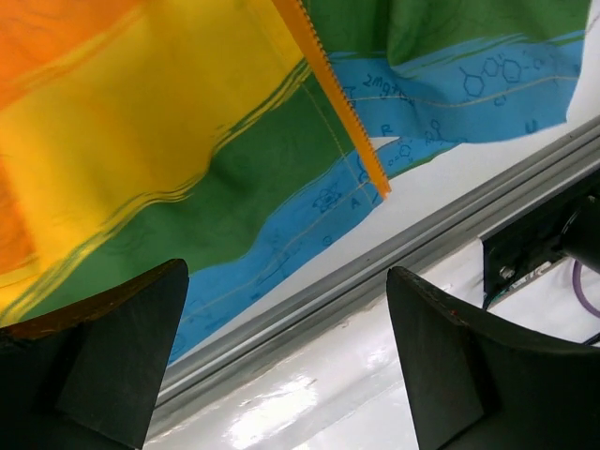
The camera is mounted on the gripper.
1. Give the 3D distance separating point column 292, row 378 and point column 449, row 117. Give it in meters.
approx. 0.218 meters
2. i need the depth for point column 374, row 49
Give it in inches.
approx. 6.6 inches
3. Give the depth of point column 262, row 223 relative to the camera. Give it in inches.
approx. 7.8 inches
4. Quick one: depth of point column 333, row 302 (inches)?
approx. 10.6 inches
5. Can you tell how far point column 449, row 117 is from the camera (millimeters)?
approx. 168 millimeters
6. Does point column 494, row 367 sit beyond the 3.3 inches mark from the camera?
no
